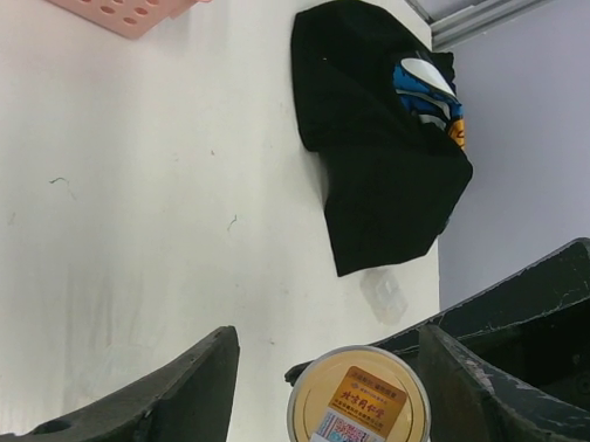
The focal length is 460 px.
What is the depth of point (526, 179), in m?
0.660
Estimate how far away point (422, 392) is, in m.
0.124
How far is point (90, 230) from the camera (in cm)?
29.7
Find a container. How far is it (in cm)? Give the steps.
Location: (358, 411)
Edges: (290, 434), (429, 427)
Size in the image = sqrt((429 - 290)^2 + (434 - 427)^2) = 139 px
Real size: about 3.7 cm
Distance from the camera = focal length * real size / size in the image = 460 * 3.7 / 139 = 12.2 cm
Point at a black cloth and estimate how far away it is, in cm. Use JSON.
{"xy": [398, 174], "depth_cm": 47.2}
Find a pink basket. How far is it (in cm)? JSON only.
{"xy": [130, 16], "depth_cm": 30.0}
